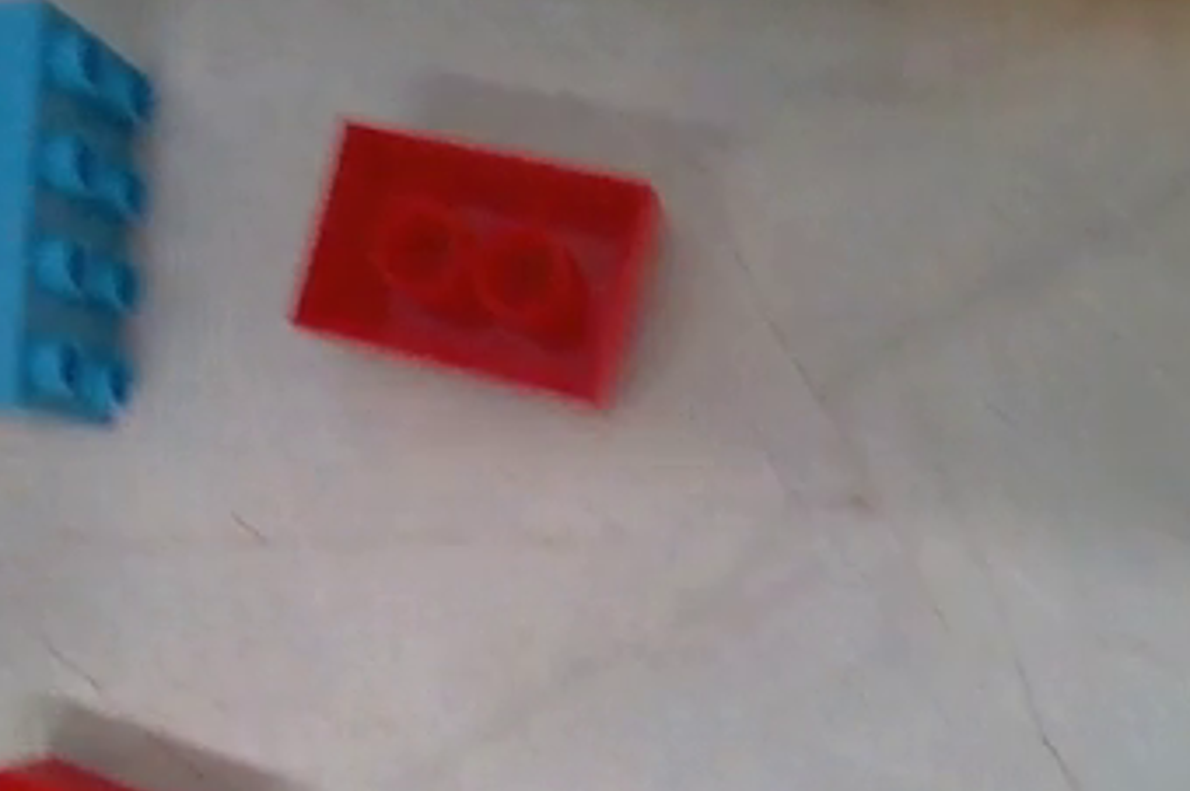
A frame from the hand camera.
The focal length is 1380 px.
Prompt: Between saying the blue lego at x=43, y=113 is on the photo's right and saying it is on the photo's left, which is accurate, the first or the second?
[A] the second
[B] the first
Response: [A]

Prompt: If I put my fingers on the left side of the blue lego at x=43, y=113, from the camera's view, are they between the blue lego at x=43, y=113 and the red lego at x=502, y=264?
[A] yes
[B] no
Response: [B]

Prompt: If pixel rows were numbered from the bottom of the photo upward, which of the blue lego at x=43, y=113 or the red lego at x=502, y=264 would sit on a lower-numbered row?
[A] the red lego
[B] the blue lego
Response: [A]

